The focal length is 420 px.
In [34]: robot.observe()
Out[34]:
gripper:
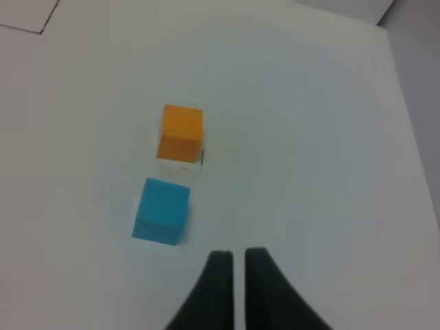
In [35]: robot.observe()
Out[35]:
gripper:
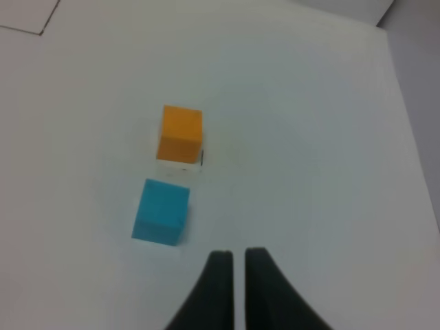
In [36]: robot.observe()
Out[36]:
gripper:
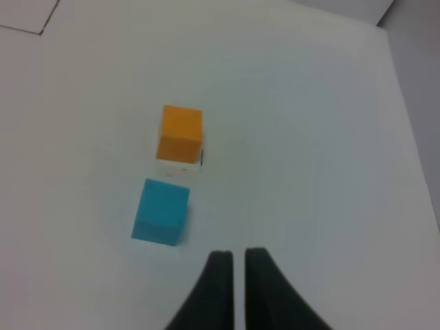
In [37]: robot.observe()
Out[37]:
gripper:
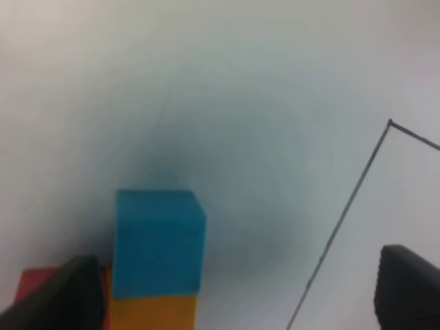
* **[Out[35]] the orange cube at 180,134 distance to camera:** 16.0 inches
